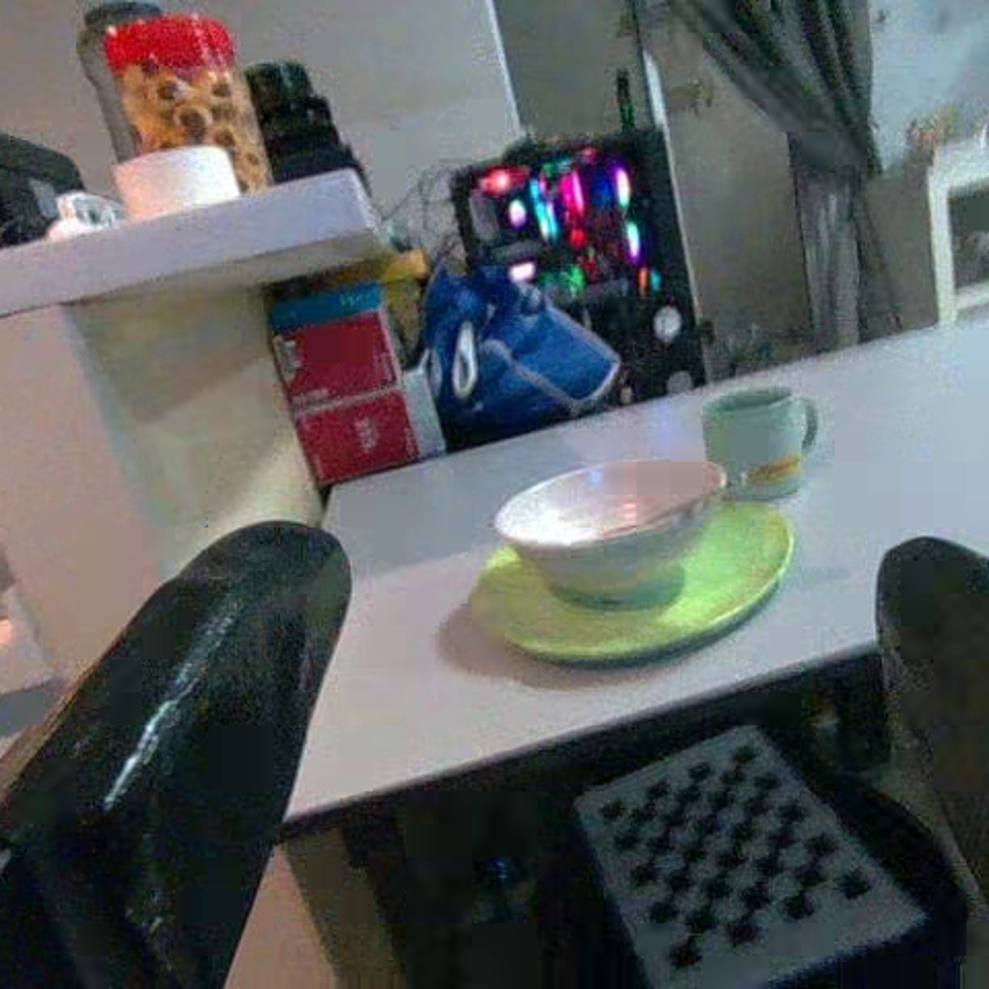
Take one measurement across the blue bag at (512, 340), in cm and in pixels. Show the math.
Real size: about 23.0 cm
Endpoints: (425, 365), (576, 323)
Size in pixels = sqrt((576 - 425)^2 + (365 - 323)^2) = 157 px
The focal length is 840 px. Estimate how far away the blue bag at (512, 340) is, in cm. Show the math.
Distance from the camera = focal length * real size / size in pixels = 840 * 23.0 / 157 = 123.1 cm
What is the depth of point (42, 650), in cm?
55.1
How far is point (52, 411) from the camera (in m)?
0.514
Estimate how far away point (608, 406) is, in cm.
120.8
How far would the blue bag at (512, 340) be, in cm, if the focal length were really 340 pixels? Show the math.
Distance from the camera = focal length * real size / size in pixels = 340 * 23.0 / 157 = 49.8 cm
